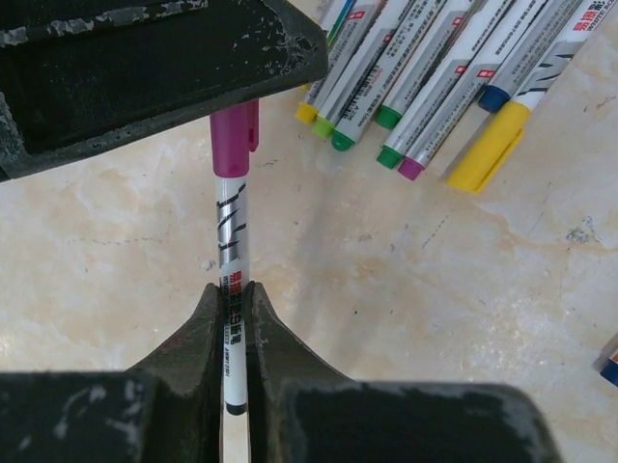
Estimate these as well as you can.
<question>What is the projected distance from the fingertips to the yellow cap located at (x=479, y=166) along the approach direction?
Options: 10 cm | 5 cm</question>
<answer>5 cm</answer>
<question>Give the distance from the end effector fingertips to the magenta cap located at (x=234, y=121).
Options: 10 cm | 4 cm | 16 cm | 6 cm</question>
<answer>6 cm</answer>
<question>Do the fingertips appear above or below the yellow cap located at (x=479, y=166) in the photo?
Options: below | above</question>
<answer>below</answer>
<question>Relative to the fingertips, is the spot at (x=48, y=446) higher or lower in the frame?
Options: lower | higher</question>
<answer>lower</answer>
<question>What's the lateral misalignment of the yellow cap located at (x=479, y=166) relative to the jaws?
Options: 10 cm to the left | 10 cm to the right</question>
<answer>10 cm to the right</answer>
